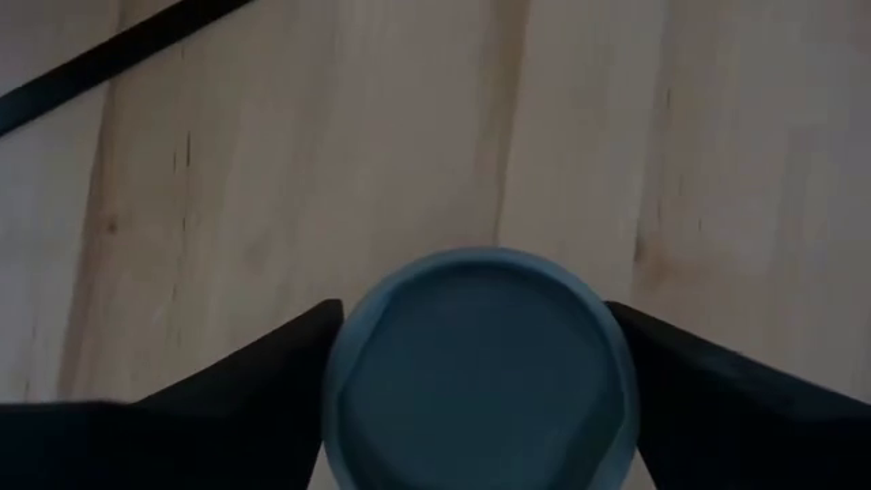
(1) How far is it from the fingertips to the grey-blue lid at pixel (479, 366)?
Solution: Approximately 1.7 centimeters.
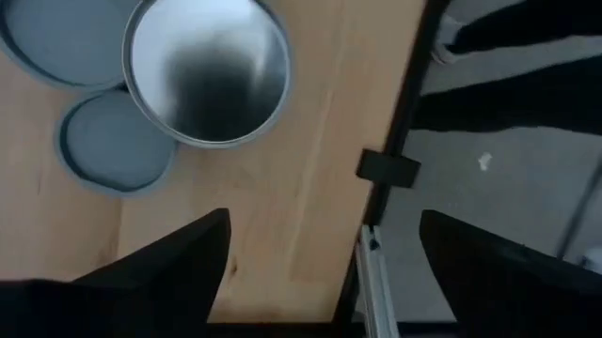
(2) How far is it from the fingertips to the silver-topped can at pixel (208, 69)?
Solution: Approximately 9.6 centimeters.
